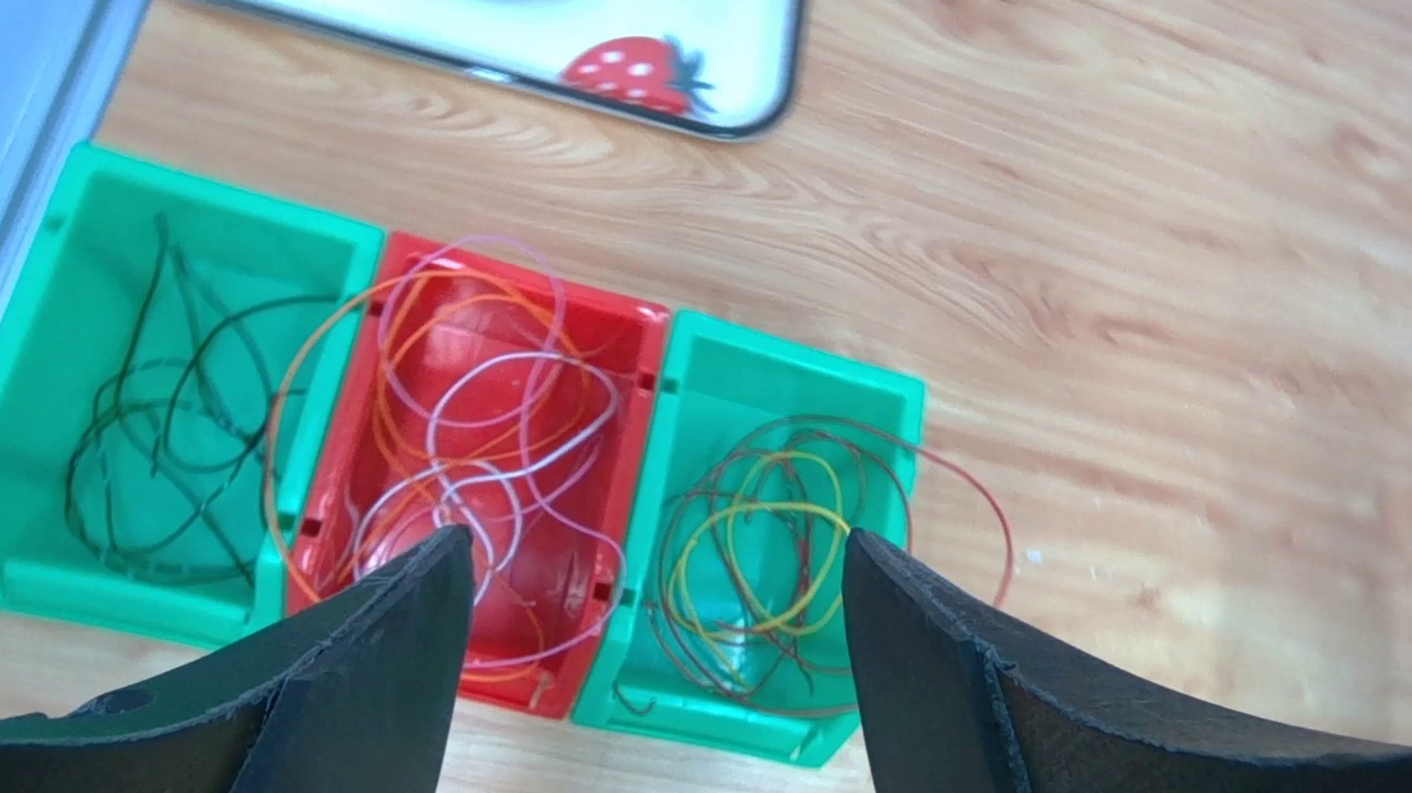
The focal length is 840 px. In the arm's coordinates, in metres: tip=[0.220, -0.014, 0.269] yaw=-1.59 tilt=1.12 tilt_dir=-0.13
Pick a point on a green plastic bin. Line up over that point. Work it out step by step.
Green plastic bin: at (116, 603)
Spot straight below the gripper: (547, 608)
Offset right in the picture: about -0.172 m
Offset up in the picture: about -0.002 m
Picture right, in the arm's axes = (cos(yaw), sin(yaw)) = (cos(-1.59), sin(-1.59)) = (-0.019, -1.000)
Picture up, in the arm's axes = (-sin(yaw), cos(yaw)) = (1.000, -0.019)
Move = offset right * picture right + offset up * picture up = -0.172 * (-0.019, -1.000) + (-0.002) * (1.000, -0.019) = (0.001, 0.172) m
Goal = tip + move = (0.220, -0.014) + (0.001, 0.172) = (0.221, 0.158) m
Length of the move = sqrt(0.001^2 + 0.172^2) = 0.172 m
Lined up to begin with (within 0.02 m)? 0.172 >= 0.02, so no
